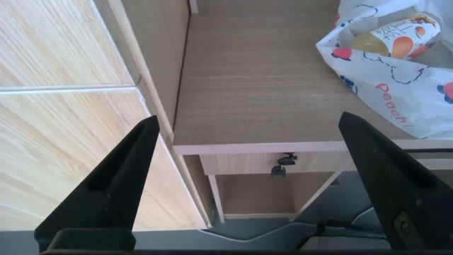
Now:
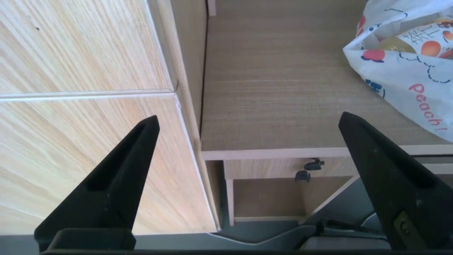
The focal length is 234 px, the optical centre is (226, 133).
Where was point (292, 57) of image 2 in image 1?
[270, 53]
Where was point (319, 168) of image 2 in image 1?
[293, 163]
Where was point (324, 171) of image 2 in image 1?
[301, 167]
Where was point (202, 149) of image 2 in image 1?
[176, 143]
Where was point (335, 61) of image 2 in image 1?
[313, 58]
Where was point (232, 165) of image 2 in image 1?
[209, 160]
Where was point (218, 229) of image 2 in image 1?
[208, 226]
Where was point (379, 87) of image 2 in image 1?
[352, 84]
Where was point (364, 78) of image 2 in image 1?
[338, 74]
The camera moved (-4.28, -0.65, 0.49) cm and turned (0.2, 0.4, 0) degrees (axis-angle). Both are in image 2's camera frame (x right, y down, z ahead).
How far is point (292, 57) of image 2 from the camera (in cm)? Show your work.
Same point in image 1: (270, 53)
Lens distortion: small
With the camera's turn undone = (270, 53) rotated by (-0.2, -0.4, 0) degrees = (268, 54)
Shift in x = 268 - 292 = -24 px
Pixels from centre = 268 - 226 = 42 px
Depth = (focal length * move right - pixels from centre * move ahead) / shift = (234 * (-4.28) - 42 * 0.49) / (-24) = (-1001.52 - 20.58) / (-24) = -1022.1 / (-24) = 42.6 cm
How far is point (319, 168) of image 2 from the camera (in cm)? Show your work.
Same point in image 1: (293, 163)
Lens distortion: small
With the camera's turn undone = (293, 163) rotated by (-0.2, -0.4, 0) degrees = (291, 164)
Shift in x = 291 - 319 = -28 px
Pixels from centre = 291 - 226 = 65 px
Depth = (focal length * move right - pixels from centre * move ahead) / shift = (234 * (-4.28) - 65 * 0.49) / (-28) = (-1001.52 - 31.85) / (-28) = -1033.37 / (-28) = 36.9 cm
